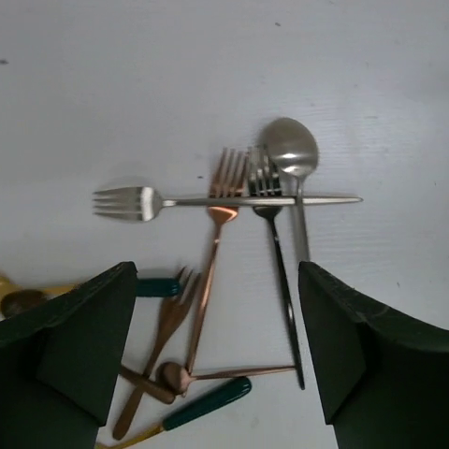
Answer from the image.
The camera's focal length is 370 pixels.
To keep a tool well away from the silver fork near <127, 200>, on which side of the copper fork near <224, 179> should it wait, left or right in the image?
a. right
b. left

a. right

If the wrist turned the camera away from the silver fork near <127, 200>, would it be turning right or left?
a. right
b. left

a. right

Viewed upside down, would the silver spoon near <290, 148> look higher in the photo than the green handle near <208, 402>?
a. yes
b. no

b. no

